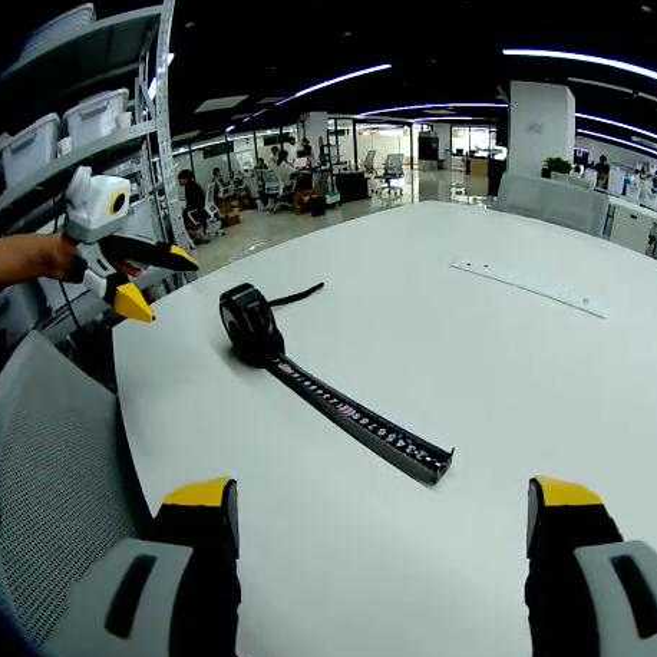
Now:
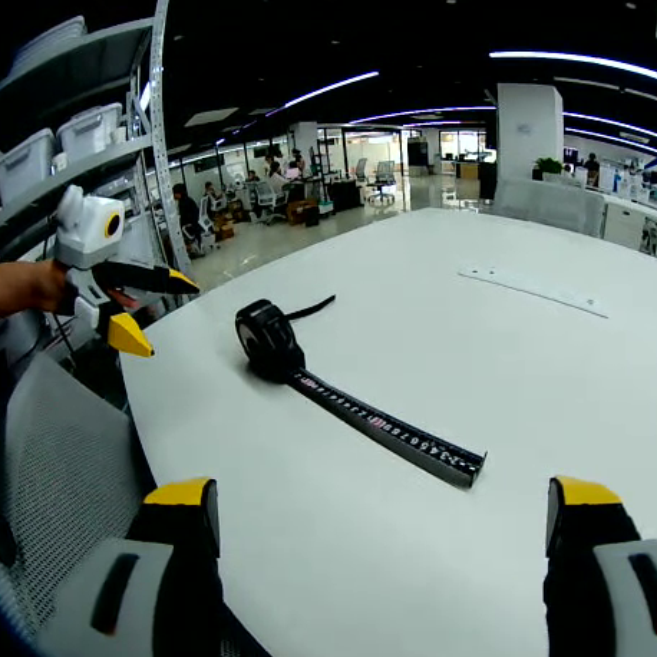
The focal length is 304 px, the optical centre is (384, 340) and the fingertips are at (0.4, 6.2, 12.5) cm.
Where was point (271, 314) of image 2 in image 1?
[252, 298]
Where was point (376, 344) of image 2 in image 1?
[358, 333]
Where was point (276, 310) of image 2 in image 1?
[257, 294]
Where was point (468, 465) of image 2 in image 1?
[434, 460]
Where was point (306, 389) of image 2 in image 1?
[282, 374]
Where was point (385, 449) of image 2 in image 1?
[352, 439]
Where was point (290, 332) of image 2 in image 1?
[270, 316]
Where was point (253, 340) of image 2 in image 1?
[234, 323]
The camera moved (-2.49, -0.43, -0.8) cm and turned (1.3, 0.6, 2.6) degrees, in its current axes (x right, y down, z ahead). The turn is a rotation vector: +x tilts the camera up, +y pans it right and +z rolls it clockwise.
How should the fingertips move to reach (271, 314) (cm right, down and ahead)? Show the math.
Match in image 1: (252, 298)
Lens distortion: too large to triangulate
Depth ≈ 31.8 cm
Right of the camera ≈ -12.5 cm
Down from the camera ≈ -2.8 cm
Offset = (right, down, depth) - fingertips = (-12.5, -2.8, 31.8) - (0.4, 6.2, 12.5) = (-12.9, -9.0, 19.3) cm
Would the fingertips close on that exact spot? no
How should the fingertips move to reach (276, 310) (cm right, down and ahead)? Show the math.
Match in image 1: (257, 294)
Lens distortion: too large to triangulate
Depth ≈ 32.5 cm
Right of the camera ≈ -12.2 cm
Down from the camera ≈ -3.4 cm
Offset = (right, down, depth) - fingertips = (-12.2, -3.4, 32.5) - (0.4, 6.2, 12.5) = (-12.6, -9.6, 20.0) cm
Would the fingertips close on that exact spot? no
